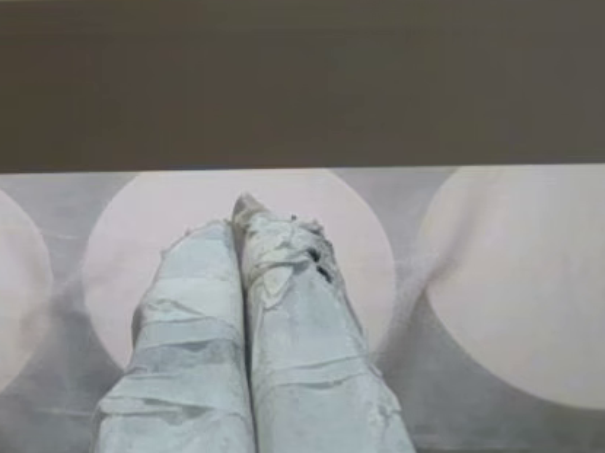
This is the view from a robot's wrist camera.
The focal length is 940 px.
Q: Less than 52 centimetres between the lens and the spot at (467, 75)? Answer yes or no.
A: Yes
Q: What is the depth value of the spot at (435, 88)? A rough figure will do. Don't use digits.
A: Thirty-five centimetres
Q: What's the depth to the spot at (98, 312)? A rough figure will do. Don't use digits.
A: Sixty-nine centimetres
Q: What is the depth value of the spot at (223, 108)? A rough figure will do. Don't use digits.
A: Thirty-five centimetres
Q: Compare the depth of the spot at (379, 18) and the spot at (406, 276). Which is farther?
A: The spot at (406, 276)
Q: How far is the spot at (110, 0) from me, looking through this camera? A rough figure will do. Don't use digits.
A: Twenty-nine centimetres
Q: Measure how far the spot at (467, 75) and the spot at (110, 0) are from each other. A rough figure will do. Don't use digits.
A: Thirteen centimetres
